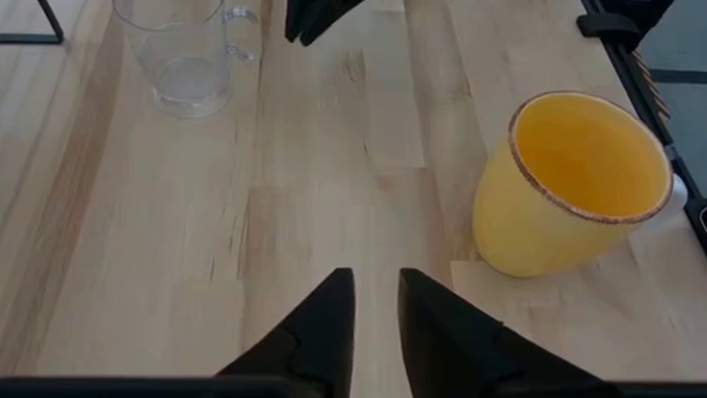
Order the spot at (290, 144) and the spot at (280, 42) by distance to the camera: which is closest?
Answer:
Depth-wise, of the spot at (290, 144) and the spot at (280, 42), the nearer is the spot at (290, 144).
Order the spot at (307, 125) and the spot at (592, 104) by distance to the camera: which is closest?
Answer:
Depth-wise, of the spot at (307, 125) and the spot at (592, 104), the nearer is the spot at (592, 104).
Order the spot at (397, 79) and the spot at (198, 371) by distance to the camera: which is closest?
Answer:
Depth-wise, of the spot at (397, 79) and the spot at (198, 371), the nearer is the spot at (198, 371).
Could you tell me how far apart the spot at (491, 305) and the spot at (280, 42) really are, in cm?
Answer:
The real-world distance between the spot at (491, 305) and the spot at (280, 42) is approximately 29.2 centimetres.
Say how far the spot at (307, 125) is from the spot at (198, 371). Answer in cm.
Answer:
The estimated distance from the spot at (198, 371) to the spot at (307, 125) is 20.2 centimetres.
